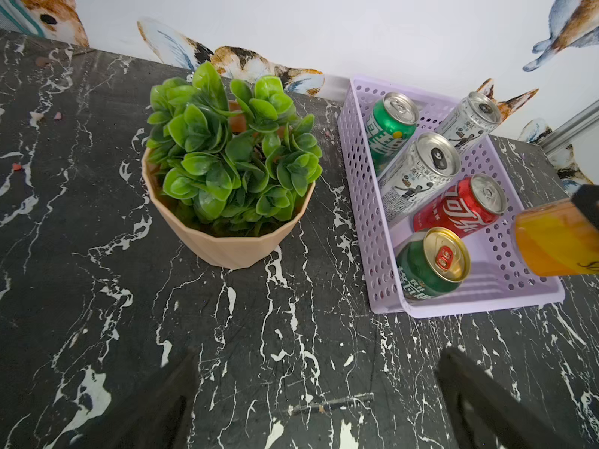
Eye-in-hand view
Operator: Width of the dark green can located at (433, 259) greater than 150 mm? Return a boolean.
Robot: False
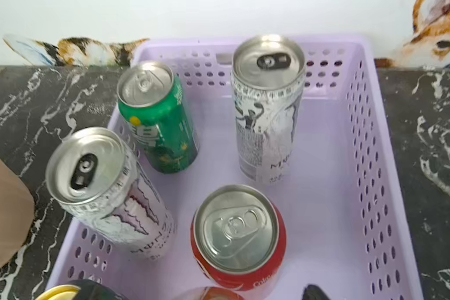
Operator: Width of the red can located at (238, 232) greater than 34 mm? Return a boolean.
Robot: True
